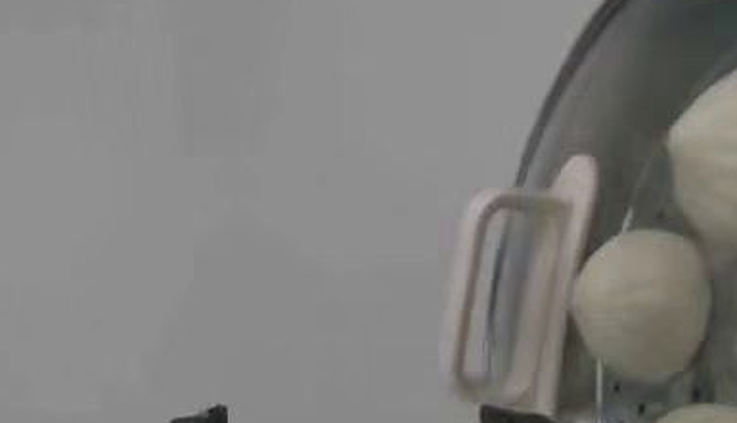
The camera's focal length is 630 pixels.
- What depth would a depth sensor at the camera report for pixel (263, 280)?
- 55.8 centimetres.
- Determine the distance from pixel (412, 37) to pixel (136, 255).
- Somewhere around 30.9 centimetres.
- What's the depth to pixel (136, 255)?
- Roughly 54.7 centimetres.
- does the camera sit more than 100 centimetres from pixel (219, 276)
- No.
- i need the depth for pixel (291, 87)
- Close to 55.7 centimetres.
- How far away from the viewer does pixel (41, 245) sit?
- 54.0 centimetres, roughly.
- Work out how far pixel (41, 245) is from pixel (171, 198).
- Straight line: 12.5 centimetres.
